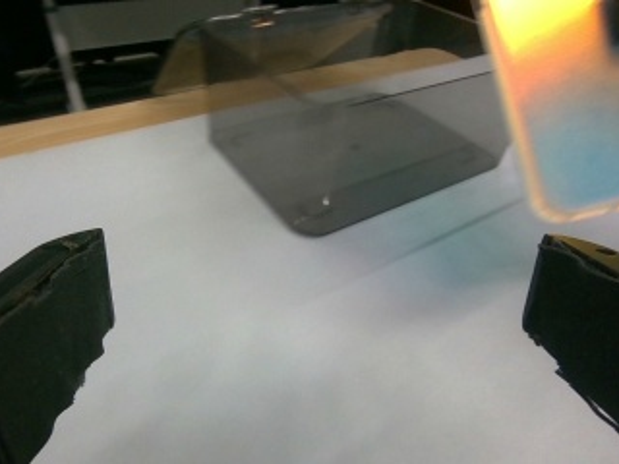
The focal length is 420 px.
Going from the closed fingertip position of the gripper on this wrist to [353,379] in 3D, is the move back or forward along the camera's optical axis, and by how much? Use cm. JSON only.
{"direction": "forward", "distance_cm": 10.4}

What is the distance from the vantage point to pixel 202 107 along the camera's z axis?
0.433 m

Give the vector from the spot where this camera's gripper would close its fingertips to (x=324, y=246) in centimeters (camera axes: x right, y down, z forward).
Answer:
(0.8, 0.2, 17.5)

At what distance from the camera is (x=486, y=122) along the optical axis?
0.324 m

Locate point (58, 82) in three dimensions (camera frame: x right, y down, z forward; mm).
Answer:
(-965, -578, 1542)

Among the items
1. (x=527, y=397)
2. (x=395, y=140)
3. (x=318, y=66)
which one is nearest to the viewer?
(x=527, y=397)

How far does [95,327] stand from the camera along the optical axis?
0.078m

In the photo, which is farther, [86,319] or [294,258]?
[294,258]

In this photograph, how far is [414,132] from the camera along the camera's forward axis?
279 millimetres

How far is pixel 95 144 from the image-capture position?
0.354m

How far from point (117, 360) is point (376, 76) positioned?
40.4 centimetres

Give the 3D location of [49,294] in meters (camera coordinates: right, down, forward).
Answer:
(-0.042, 0.010, 0.064)

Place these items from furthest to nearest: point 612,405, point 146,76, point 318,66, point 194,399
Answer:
point 146,76 > point 318,66 > point 194,399 > point 612,405

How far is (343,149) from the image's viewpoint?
0.816 feet

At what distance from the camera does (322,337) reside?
0.771 feet

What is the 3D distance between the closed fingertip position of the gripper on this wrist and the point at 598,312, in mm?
63

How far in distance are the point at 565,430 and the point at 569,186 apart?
0.121 metres

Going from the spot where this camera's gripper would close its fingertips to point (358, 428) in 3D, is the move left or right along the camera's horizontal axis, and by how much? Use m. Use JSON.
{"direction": "right", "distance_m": 0.022}

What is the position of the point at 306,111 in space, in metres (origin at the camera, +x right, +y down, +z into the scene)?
(-0.002, -0.066, 0.230)

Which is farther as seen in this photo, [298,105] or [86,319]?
[298,105]

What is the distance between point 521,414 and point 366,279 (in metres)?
0.107

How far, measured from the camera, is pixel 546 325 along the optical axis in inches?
3.08

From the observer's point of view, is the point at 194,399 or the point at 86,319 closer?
the point at 86,319

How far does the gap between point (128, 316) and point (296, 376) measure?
0.101m

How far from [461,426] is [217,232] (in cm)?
18.4

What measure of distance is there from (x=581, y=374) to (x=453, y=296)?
202mm

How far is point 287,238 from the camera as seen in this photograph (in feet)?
0.953
